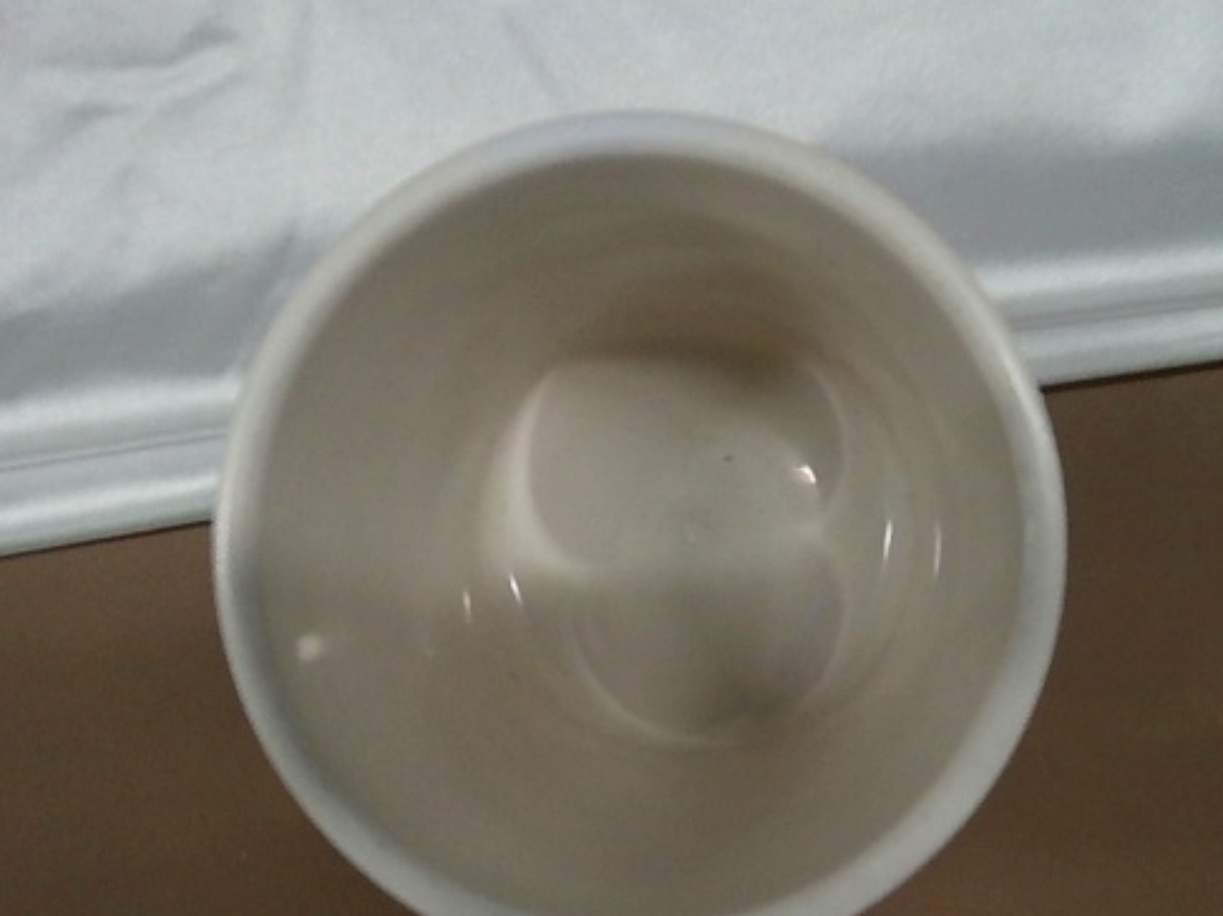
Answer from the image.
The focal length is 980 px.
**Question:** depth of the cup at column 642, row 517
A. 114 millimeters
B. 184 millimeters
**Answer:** B.

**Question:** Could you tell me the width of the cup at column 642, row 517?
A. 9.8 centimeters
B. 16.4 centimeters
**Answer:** A.

